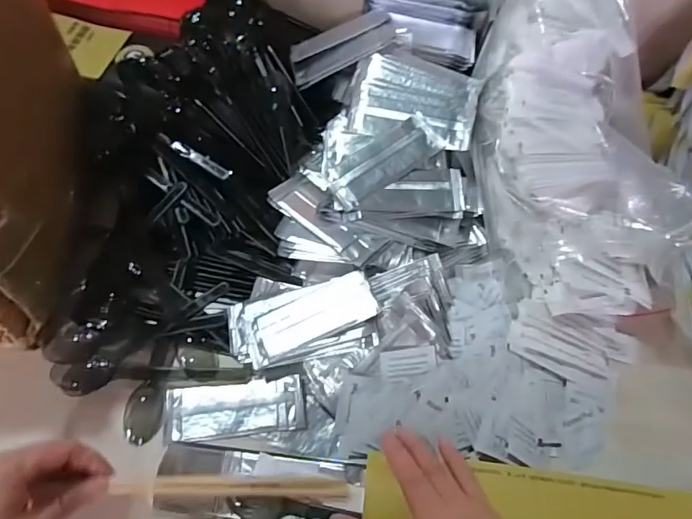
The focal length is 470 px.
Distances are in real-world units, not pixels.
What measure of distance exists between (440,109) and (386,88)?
61 mm

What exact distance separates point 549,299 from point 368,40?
333 mm

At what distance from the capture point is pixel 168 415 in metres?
0.42

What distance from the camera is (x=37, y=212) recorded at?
1.280ft

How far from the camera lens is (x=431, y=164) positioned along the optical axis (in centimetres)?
47.3

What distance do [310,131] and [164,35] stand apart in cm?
22.3

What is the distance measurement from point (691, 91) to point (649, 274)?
0.23m

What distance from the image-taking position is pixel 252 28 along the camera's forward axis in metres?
0.54

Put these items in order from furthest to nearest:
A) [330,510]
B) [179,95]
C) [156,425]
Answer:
[179,95] > [156,425] > [330,510]

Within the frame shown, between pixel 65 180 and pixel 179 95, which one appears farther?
pixel 179 95

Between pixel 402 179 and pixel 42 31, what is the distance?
1.084ft

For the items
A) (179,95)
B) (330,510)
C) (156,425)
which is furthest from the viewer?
(179,95)

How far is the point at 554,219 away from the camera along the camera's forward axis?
0.47 m

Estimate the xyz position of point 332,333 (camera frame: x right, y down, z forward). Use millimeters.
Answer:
(-12, 67, 429)

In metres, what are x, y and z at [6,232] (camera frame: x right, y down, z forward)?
(-0.254, -0.020, 0.358)

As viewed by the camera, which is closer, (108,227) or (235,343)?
(235,343)

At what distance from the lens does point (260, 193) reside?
1.619 ft

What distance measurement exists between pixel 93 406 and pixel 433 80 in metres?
0.46

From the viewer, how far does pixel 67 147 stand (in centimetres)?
43.6

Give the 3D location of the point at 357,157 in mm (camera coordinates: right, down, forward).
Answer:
(12, -101, 470)

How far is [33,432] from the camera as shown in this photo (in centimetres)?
41.6

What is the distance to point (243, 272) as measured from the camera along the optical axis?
0.47 m

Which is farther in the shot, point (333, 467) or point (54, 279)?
point (54, 279)
